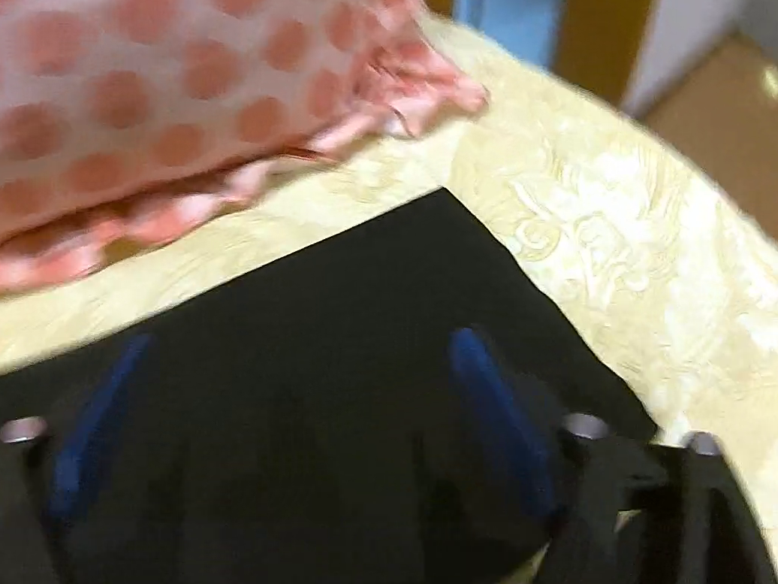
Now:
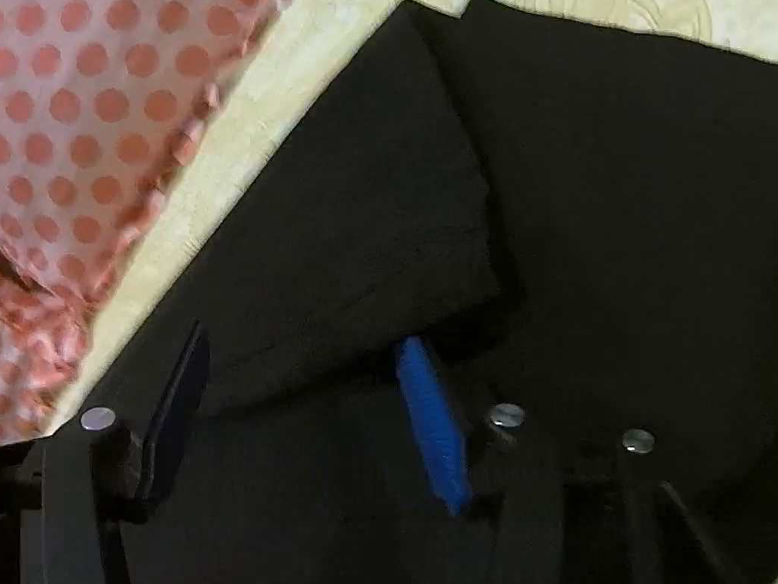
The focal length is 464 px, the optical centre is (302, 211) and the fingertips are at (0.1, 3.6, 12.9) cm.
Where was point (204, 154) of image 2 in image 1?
[184, 245]
